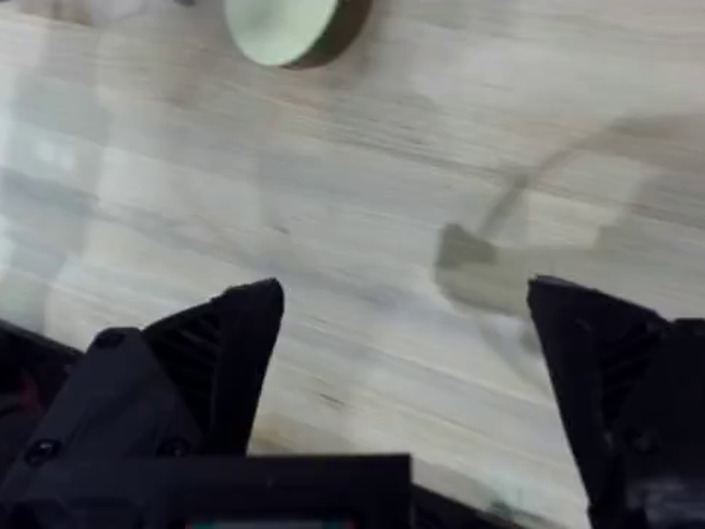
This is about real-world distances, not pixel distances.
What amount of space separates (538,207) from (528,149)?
0.040 meters

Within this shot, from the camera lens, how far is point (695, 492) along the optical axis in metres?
0.128

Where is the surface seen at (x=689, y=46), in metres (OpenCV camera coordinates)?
(0.200, -0.130, 0.300)

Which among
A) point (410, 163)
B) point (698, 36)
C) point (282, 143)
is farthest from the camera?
point (282, 143)

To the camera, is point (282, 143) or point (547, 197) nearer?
point (547, 197)

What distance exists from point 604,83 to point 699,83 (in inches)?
2.13

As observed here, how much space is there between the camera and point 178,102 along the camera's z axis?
44.1cm

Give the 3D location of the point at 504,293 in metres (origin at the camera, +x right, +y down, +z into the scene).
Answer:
(0.106, 0.020, 0.368)

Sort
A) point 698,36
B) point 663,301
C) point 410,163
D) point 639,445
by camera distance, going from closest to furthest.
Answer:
point 639,445, point 698,36, point 663,301, point 410,163

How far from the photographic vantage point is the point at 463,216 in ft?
1.214

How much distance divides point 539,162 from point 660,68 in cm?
8.9

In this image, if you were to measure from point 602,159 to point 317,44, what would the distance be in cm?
20.8

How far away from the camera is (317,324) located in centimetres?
43.1

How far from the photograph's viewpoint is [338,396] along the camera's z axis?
17.13 inches

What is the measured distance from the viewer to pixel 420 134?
14.61 inches

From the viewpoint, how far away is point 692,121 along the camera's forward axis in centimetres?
30.6

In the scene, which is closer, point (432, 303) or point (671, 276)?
point (671, 276)

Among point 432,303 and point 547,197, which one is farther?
point 432,303

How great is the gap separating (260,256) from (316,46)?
166 millimetres

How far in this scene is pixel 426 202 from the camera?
0.378m

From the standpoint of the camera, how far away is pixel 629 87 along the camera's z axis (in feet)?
1.038

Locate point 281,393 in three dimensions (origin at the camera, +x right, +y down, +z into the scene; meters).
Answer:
(-0.058, 0.107, 0.456)

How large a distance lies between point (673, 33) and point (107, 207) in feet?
1.483
